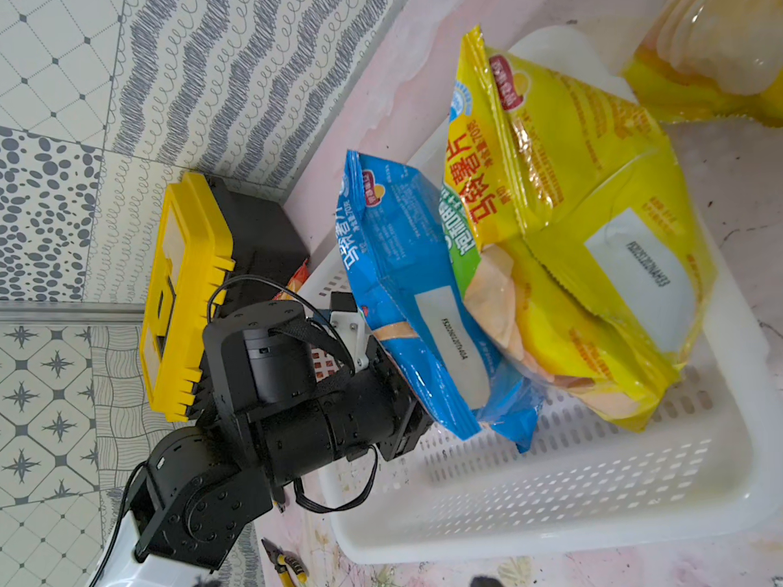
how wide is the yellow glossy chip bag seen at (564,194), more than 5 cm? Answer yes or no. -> Yes
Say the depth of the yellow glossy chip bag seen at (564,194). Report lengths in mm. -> 190 mm
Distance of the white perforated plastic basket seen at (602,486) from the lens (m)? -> 0.270 m
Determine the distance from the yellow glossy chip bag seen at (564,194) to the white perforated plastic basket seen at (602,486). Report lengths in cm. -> 17.5 cm
